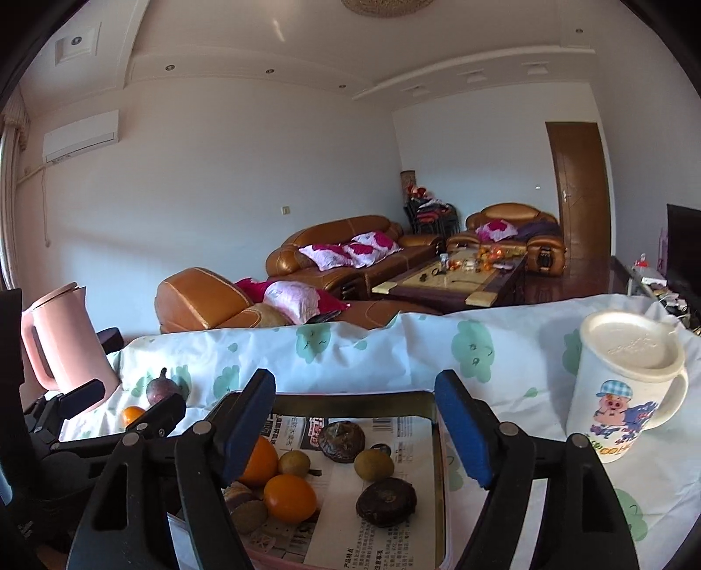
Query: Which is further into the scene, the spot at pixel x=256, y=135 or the spot at pixel x=180, y=388? Format: JSON
Result: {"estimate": "spot at pixel x=256, y=135"}
Query: Which has the larger depth value, the spot at pixel x=333, y=273 or the spot at pixel x=207, y=404? Format: JSON
Result: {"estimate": "spot at pixel x=333, y=273"}
Query: Quick sanity check: the spot at pixel x=141, y=225 more than 0.9 m out from the camera? Format: JSON
Result: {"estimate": true}
Query: How far into the scene is the spot at pixel x=296, y=115, counting from the camera in metres? Format: JSON
Result: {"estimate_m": 2.71}
